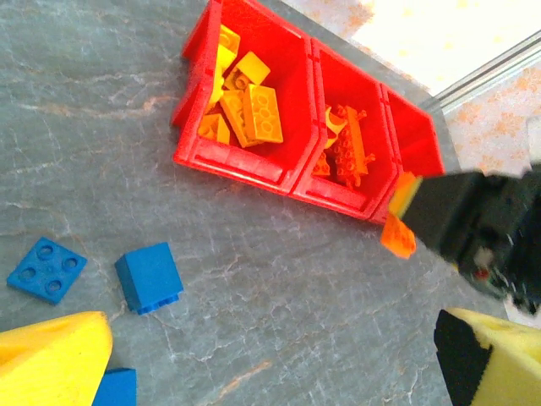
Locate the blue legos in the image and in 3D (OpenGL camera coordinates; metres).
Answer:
(150, 277), at (-0.080, -0.050, -0.229)

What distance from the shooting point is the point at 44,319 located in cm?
21.2

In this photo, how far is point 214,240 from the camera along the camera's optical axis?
0.30 metres

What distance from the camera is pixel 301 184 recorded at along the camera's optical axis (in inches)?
13.07

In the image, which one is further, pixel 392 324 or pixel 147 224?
pixel 392 324

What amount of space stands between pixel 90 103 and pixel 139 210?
3.99 inches

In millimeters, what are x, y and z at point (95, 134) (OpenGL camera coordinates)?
(-141, 57, -273)

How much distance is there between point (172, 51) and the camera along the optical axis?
0.35m

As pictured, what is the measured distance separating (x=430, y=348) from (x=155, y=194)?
1.293ft

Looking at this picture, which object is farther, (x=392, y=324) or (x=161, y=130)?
(x=392, y=324)

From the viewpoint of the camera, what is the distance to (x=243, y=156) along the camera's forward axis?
0.30 meters

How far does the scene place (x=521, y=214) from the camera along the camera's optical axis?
0.17 metres

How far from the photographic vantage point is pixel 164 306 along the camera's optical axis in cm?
25.7

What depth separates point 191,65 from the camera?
1.161ft

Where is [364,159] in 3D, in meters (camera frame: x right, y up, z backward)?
(0.118, 0.053, -0.398)

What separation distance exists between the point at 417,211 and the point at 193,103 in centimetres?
20.1

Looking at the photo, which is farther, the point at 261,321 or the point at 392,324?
the point at 392,324

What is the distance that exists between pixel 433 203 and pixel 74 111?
283 millimetres
